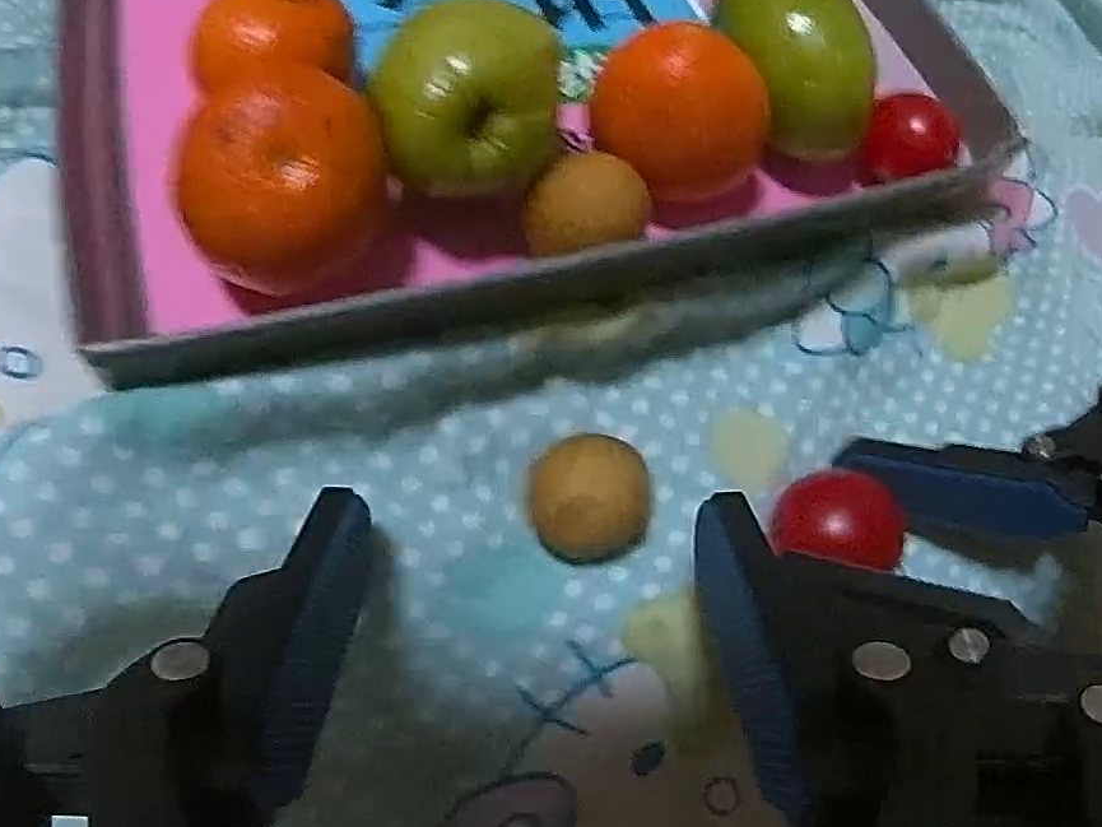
How far should the small tan round fruit at [587, 516] move left/right, up/down and forward/back, in the camera's frame, to reach where the shallow grey tray at [97, 70] is? Left: 4.4 inches, up: 3.7 inches and forward: 0.9 inches
Is the small tan round fruit at [587, 516] too wide to fit between gripper fingers opened all the way to 0.4 inches? Write 1 for yes and 0 for no. 1
